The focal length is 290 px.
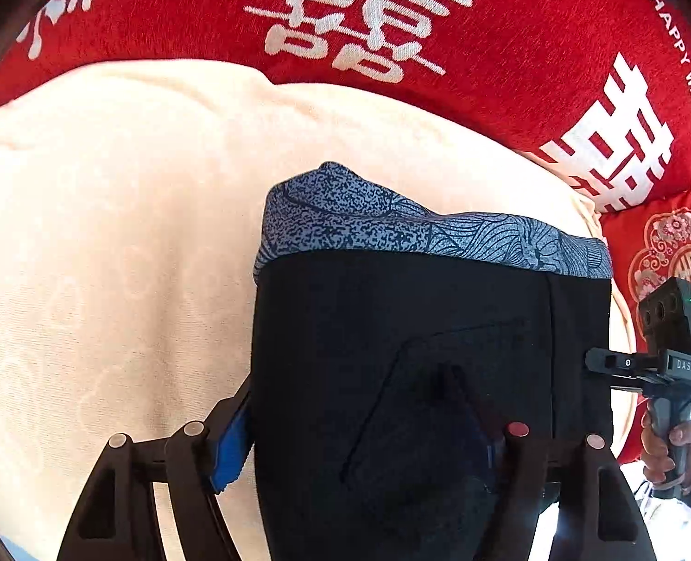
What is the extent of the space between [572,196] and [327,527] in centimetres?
54.2

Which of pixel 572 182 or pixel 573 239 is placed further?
pixel 572 182

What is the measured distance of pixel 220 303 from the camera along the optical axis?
15.3 cm

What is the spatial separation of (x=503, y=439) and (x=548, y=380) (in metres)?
0.090

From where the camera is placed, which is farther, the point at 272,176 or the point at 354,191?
the point at 272,176

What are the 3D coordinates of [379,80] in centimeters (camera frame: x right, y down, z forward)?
(3.1, -19.7, 23.0)

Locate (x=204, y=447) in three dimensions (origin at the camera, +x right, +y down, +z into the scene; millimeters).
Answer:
(-42, 48, 66)

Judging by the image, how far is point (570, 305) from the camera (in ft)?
0.477

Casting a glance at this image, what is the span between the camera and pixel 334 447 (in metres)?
0.084

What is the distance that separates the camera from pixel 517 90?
218mm

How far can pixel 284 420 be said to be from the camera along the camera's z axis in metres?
0.085

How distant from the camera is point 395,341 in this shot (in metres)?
0.102

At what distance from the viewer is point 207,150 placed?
18.0 cm

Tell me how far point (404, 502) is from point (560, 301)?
0.485 feet

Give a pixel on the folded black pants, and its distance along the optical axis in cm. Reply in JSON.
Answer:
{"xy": [400, 350], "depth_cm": 10.2}

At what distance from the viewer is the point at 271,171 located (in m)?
0.194

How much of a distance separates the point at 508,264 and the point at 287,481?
0.143 m

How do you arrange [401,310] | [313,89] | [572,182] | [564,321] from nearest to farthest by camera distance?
1. [401,310]
2. [564,321]
3. [313,89]
4. [572,182]

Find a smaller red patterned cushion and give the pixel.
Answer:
(678,257)

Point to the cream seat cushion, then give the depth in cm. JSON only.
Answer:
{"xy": [121, 235], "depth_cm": 13.9}
